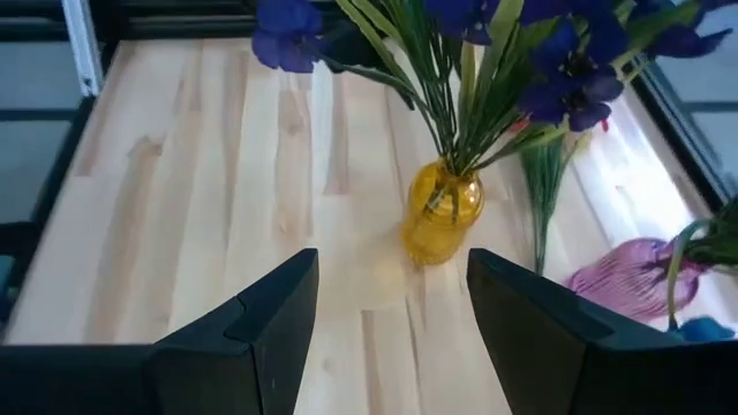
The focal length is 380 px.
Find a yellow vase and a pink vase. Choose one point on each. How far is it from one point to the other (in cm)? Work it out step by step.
Yellow vase: pixel (446, 196), depth ≈ 30.0 cm
Pink vase: pixel (620, 283), depth ≈ 29.5 cm
Difference across the image ≈ 15.4 cm
Depth difference = 30.0 - 29.5 = 0.5 cm
Straight-line distance = sqrt(difference across the image^2 + depth difference^2) = sqrt(15.4^2 + 0.5^2) = 15.4 cm
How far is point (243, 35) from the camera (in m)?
0.552
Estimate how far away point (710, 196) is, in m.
0.425
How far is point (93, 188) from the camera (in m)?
0.413
